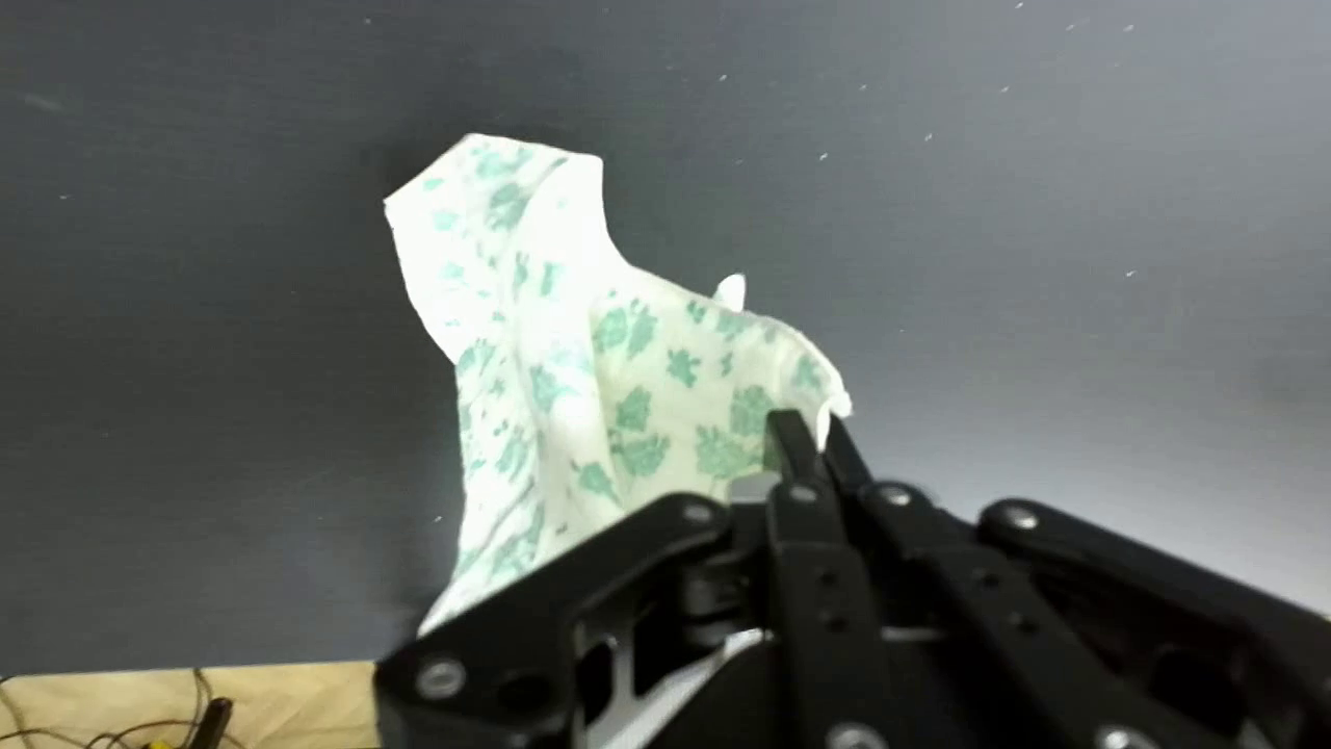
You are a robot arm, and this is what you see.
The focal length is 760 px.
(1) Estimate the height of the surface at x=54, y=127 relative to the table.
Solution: About 0.0 centimetres.
